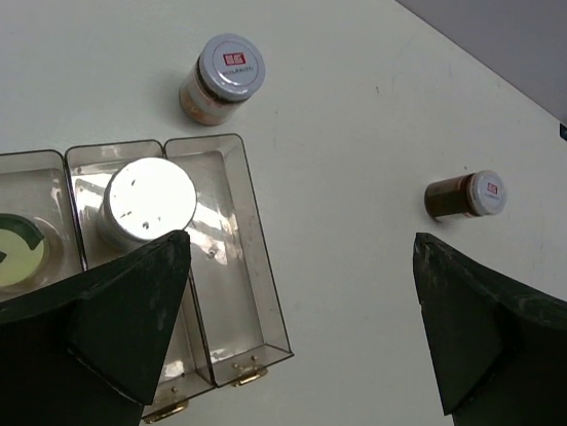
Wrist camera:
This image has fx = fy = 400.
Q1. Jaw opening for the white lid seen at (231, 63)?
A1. Approx. 60 mm.

